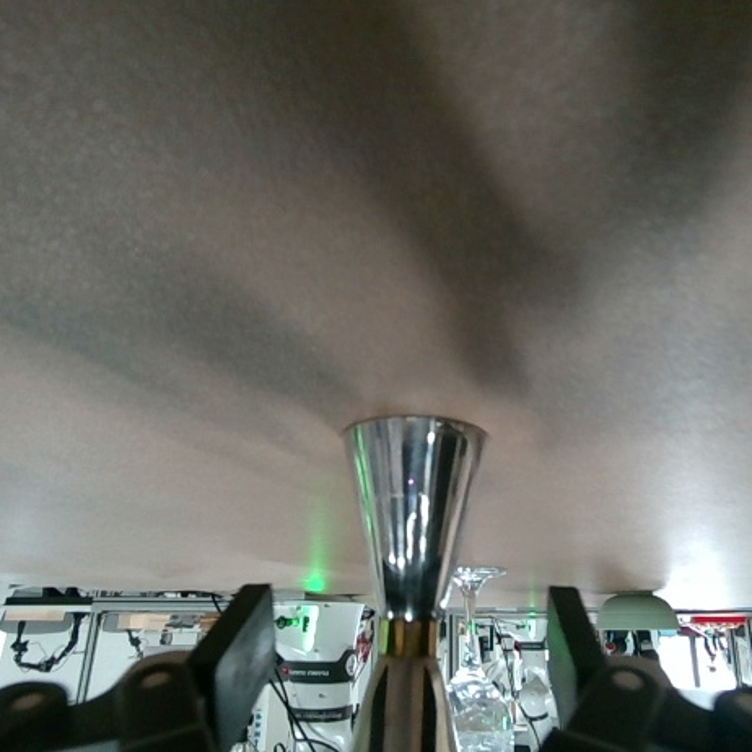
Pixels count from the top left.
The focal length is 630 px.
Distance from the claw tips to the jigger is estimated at 4.6 cm.
